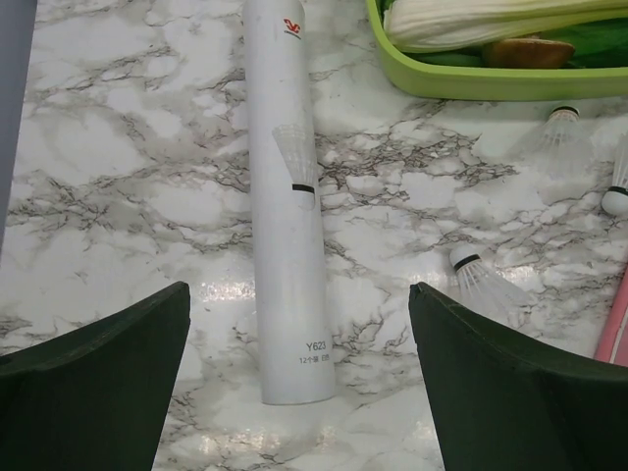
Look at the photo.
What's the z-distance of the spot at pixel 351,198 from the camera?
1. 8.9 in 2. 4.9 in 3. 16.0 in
3
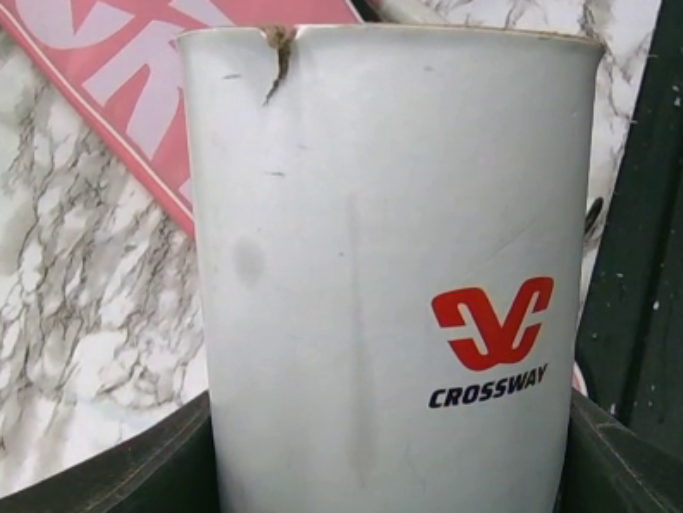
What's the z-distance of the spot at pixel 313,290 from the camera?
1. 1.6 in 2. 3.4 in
2
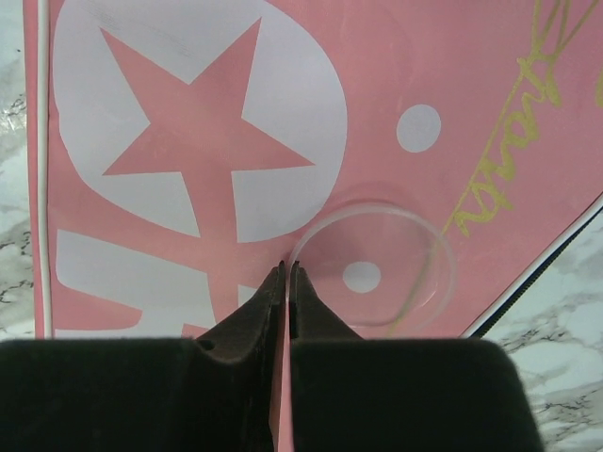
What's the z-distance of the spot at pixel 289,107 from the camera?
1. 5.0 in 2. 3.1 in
1
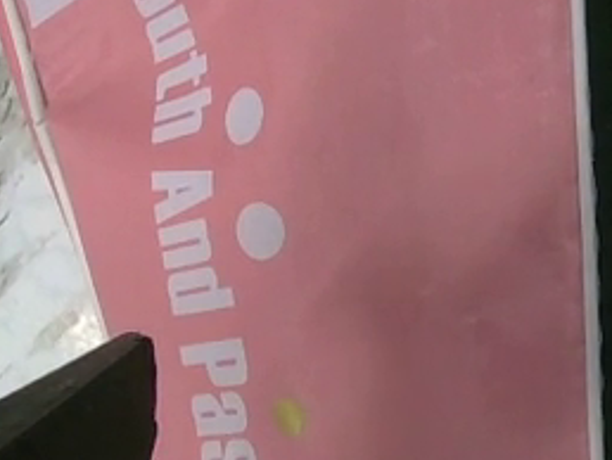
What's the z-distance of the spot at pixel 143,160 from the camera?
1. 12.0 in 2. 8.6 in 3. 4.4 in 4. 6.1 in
2
